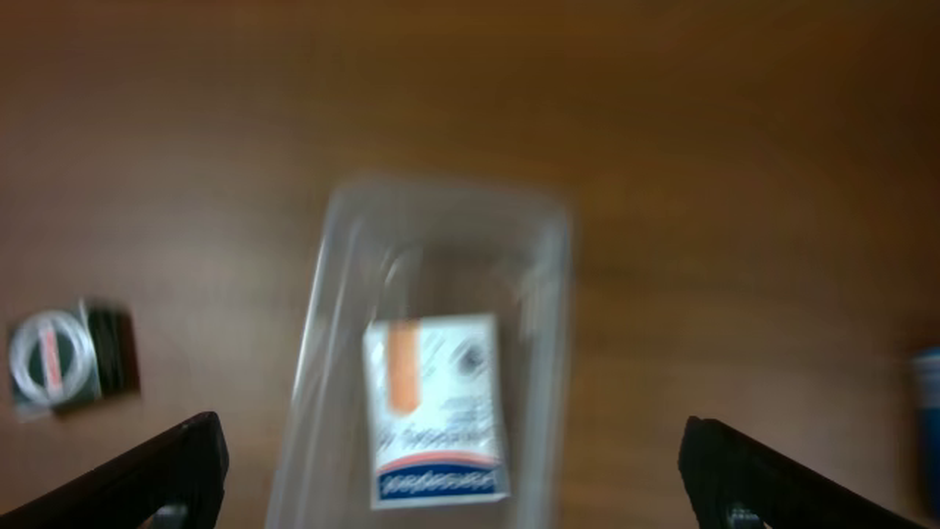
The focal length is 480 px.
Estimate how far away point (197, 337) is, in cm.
32.1
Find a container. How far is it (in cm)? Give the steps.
Pixel: (438, 250)
Edges: (301, 350), (565, 377)
Size in the image = sqrt((565 - 301)**2 + (377 - 350)**2) = 265 px
True size ~ 17.5 cm
Distance from the camera = focal length * true size / size in the image = 480 * 17.5 / 265 = 31.7 cm
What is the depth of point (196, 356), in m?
0.318
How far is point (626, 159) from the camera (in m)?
0.335
